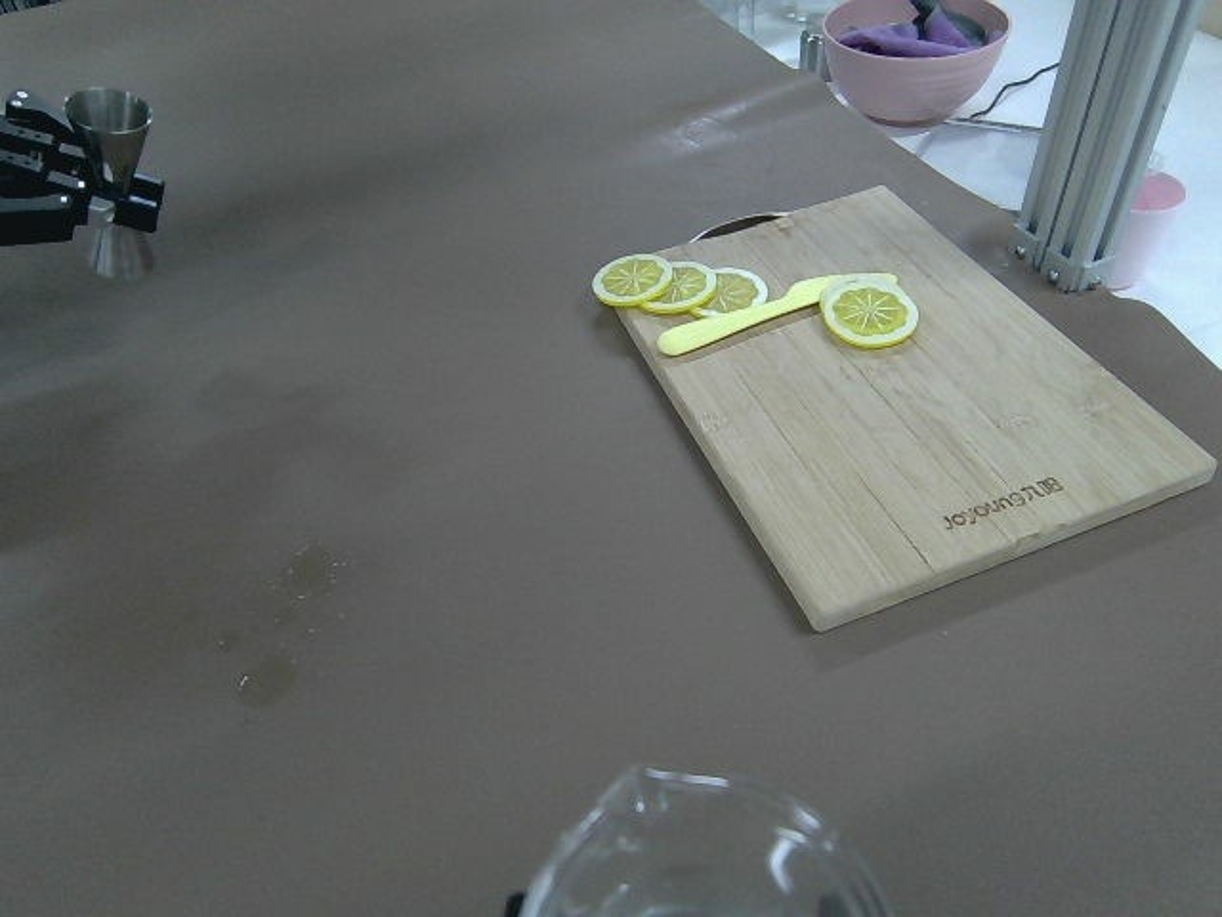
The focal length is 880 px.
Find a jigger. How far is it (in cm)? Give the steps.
Position in the image: (111, 119)
Endpoints: (85, 151), (149, 121)
Apparent size = √((149 − 85)² + (151 − 121)²) = 71 px
Actual size ≈ 4.2 cm
Depth = focal length × actual size ÷ apparent size = 880 × 4.2 ÷ 71 = 52.1 cm
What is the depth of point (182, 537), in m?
0.522
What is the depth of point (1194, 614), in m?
0.425
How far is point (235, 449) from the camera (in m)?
0.571
